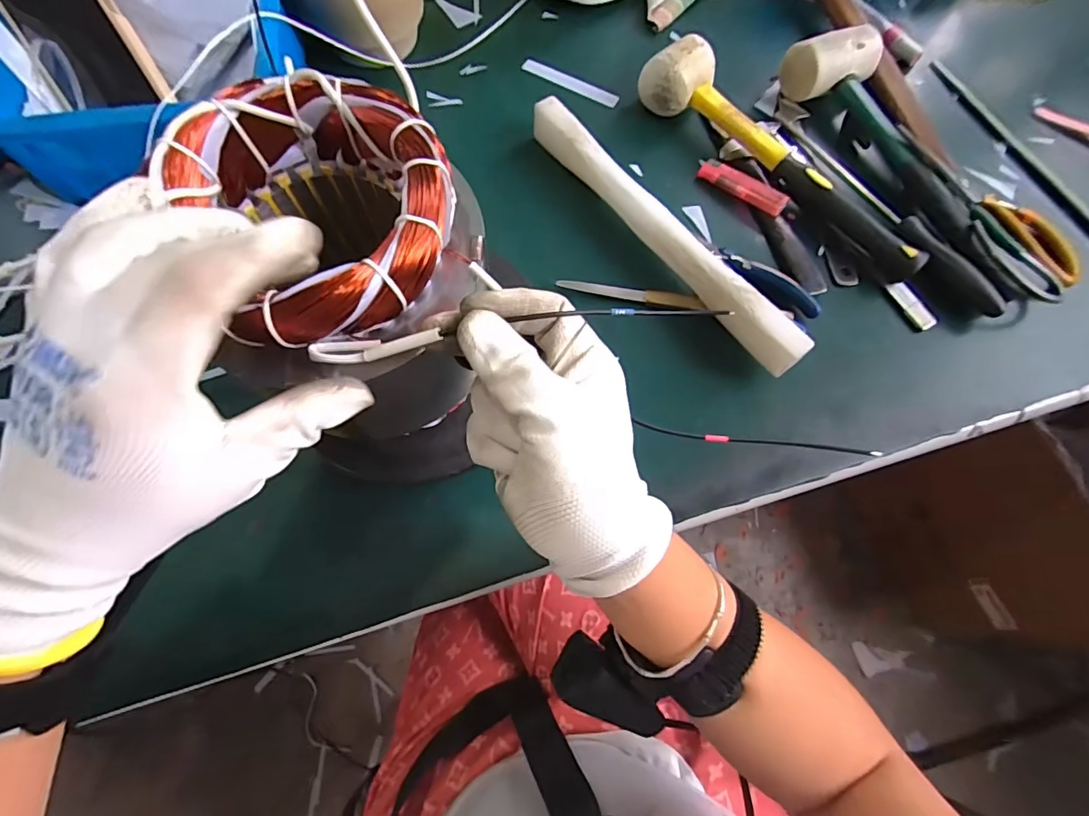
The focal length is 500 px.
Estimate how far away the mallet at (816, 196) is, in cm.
42.1
